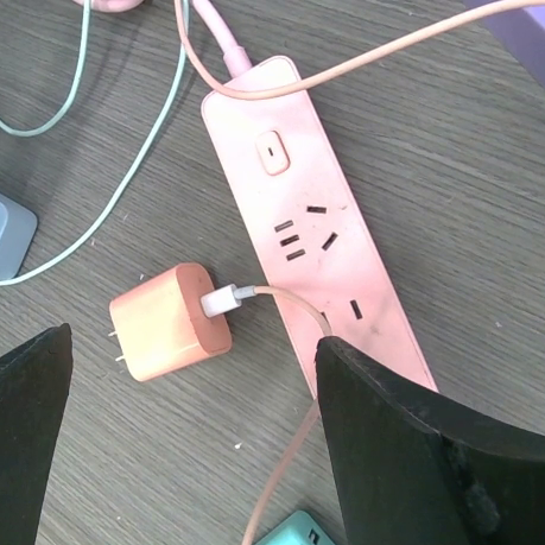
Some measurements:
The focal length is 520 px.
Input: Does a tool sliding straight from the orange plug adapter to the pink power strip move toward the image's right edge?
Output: Yes.
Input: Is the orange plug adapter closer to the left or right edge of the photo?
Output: Left.
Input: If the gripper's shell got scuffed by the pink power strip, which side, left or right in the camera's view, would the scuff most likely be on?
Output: Right.
